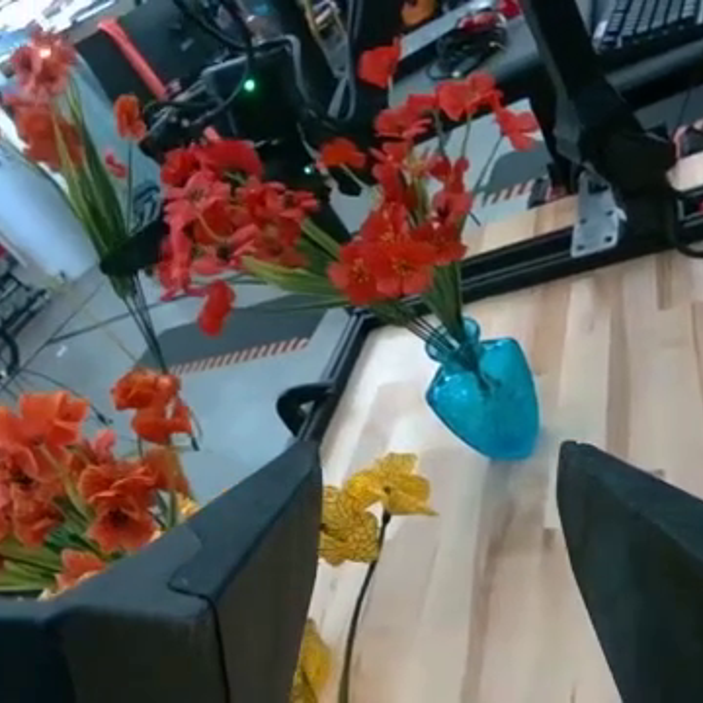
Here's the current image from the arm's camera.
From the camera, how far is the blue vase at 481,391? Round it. Estimated at 50 cm.
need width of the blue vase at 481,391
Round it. roughly 9 cm
